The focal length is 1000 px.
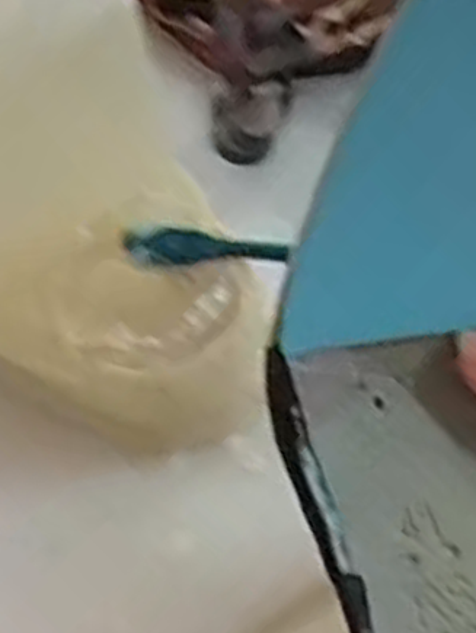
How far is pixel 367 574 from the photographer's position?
240 mm

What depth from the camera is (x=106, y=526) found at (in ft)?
1.164

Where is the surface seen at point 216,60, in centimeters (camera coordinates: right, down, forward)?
(-0.9, -11.6, 47.9)

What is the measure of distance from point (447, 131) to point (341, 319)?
5.2 centimetres

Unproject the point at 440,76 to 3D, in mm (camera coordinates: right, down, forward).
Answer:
(46, -54, 230)

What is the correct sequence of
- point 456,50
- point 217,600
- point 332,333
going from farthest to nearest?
point 217,600 → point 332,333 → point 456,50

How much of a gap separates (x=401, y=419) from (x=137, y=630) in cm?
12.7

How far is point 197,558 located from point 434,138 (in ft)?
0.561

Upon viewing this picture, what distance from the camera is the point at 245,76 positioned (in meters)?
0.471

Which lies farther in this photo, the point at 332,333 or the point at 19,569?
the point at 19,569

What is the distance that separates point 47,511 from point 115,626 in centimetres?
5.2

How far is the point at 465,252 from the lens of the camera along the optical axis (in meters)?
0.263

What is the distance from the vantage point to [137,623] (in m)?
0.331

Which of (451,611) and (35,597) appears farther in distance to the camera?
(35,597)

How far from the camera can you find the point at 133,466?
1.198 ft

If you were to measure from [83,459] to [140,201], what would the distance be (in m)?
0.095

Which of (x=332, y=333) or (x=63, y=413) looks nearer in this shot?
(x=332, y=333)

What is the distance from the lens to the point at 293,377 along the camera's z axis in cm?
25.0

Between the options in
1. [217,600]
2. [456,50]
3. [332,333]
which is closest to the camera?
[456,50]

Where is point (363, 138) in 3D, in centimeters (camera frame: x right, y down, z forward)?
(2.9, -4.0, 23.2)

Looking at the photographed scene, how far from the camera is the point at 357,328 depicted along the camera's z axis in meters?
0.257

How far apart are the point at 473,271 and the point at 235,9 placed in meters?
0.259

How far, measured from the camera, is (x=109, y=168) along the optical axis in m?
0.349
